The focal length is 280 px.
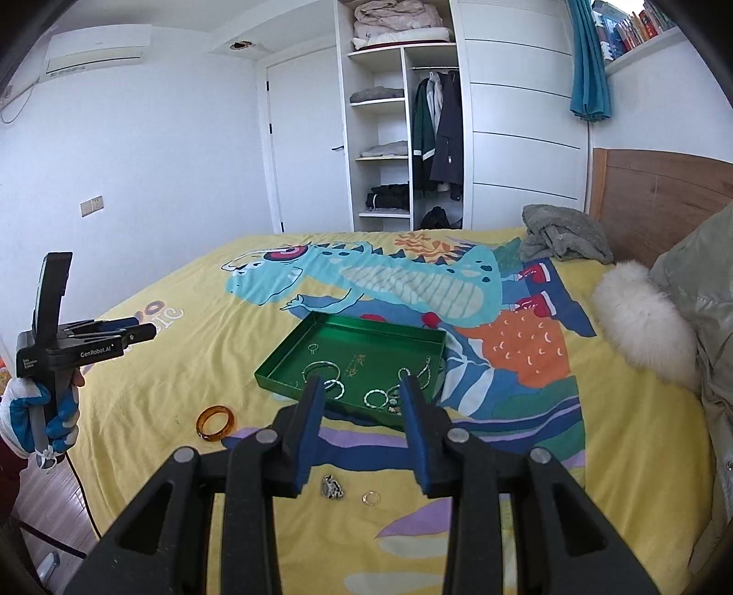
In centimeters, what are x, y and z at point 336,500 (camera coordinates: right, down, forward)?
(-3.3, 24.7, 29.9)

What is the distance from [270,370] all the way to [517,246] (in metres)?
0.921

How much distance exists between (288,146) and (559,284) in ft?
8.136

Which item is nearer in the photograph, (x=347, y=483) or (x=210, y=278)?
(x=347, y=483)

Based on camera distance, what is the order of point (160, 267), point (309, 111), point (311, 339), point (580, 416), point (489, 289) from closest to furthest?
point (580, 416), point (311, 339), point (489, 289), point (160, 267), point (309, 111)

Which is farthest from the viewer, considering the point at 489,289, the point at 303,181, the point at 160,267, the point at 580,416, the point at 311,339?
the point at 303,181

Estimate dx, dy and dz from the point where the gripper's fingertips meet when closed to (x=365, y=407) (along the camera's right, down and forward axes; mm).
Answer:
(3, 108, 263)

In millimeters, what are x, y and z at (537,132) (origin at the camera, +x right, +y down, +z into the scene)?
(932, -940, 1066)

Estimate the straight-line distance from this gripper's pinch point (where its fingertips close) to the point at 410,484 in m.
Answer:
0.268

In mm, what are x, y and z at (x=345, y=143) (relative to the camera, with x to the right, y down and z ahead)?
(-107, -1012, 1519)

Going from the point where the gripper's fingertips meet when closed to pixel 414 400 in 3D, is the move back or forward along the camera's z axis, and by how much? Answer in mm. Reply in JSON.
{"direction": "back", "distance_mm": 31}

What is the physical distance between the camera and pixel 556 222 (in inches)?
26.43

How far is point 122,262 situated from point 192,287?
3.436ft

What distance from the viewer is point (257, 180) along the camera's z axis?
2.385 metres

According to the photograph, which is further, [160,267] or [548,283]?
[160,267]

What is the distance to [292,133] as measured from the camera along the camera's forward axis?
215.2cm

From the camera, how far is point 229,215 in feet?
7.130

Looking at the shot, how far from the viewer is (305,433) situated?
0.084 m

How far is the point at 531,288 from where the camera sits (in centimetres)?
63.6

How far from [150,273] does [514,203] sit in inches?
93.21

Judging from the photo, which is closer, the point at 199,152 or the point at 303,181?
the point at 199,152

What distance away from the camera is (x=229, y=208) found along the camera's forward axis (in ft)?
7.072

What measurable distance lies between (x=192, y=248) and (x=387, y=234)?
5.167ft

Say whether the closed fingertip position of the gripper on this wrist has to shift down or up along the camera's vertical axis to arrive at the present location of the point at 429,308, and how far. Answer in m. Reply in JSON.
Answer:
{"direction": "up", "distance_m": 0.037}

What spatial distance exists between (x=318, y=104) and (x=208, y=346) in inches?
89.74

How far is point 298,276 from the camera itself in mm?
880

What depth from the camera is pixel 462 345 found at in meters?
0.517
